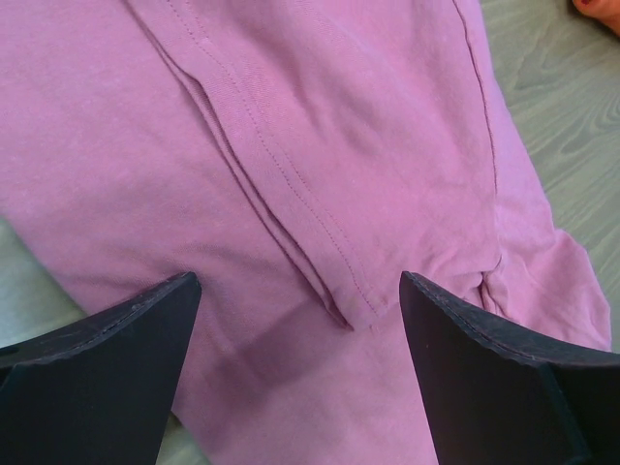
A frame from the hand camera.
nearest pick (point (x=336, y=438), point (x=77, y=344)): Point (x=77, y=344).
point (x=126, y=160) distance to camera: 6 inches.
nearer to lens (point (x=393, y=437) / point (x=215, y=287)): Point (x=215, y=287).
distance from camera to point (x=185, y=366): 6 inches.
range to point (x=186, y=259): 6 inches.
